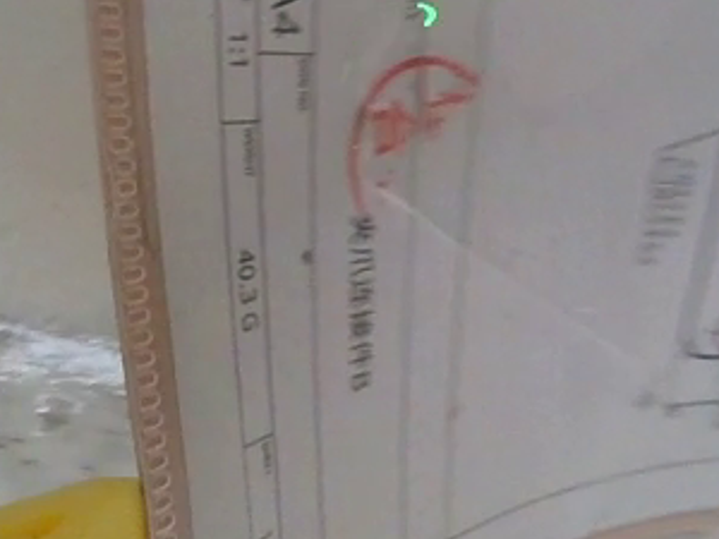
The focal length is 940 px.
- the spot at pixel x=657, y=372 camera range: 0.16 metres
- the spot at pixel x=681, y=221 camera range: 0.15 metres
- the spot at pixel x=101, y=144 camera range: 0.12 metres
